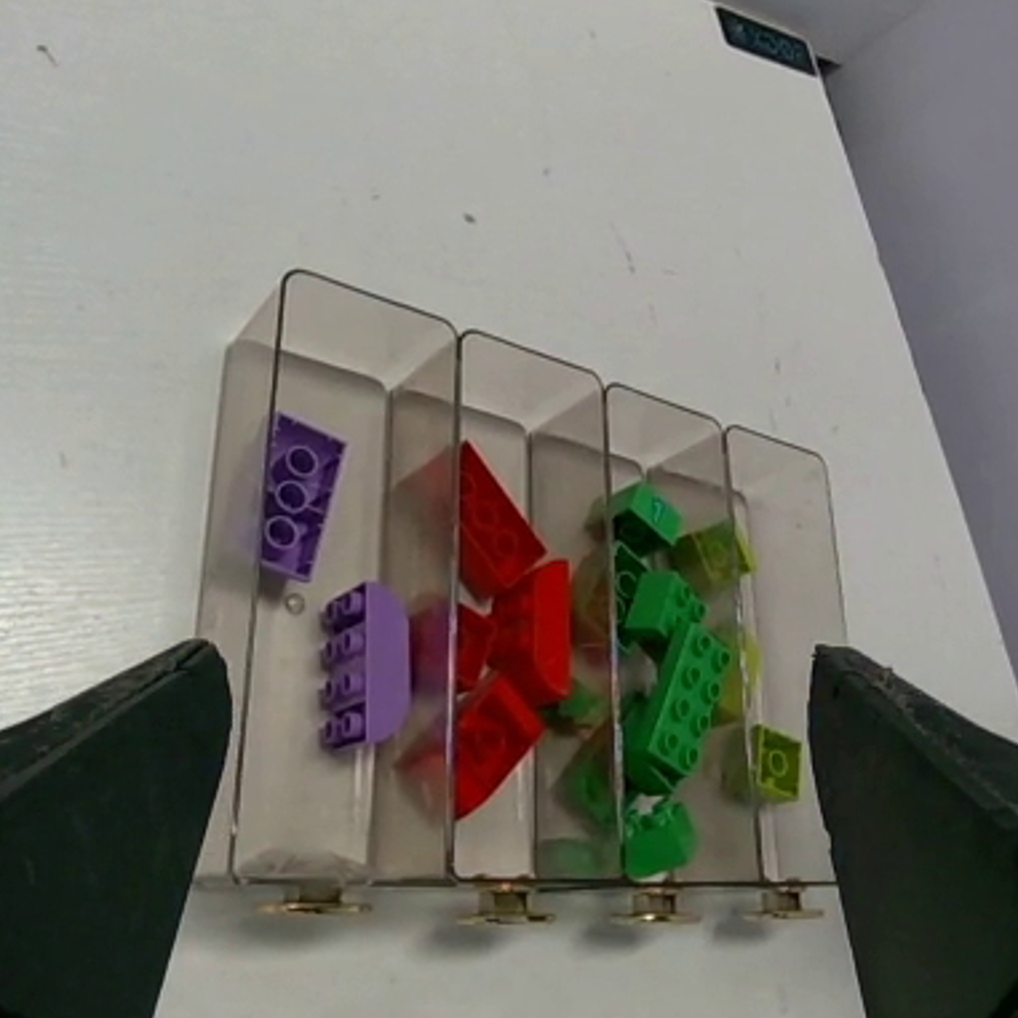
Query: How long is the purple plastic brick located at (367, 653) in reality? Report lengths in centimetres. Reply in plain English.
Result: At its longest, the purple plastic brick located at (367, 653) measures roughly 6.1 centimetres.
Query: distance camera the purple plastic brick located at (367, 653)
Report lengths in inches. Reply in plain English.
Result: The z-distance from the camera to the purple plastic brick located at (367, 653) is 15.9 inches.
